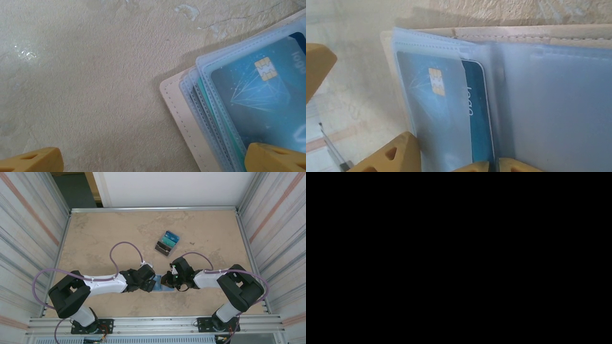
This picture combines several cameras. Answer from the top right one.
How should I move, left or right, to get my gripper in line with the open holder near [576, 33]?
right
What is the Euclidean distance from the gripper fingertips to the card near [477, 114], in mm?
24
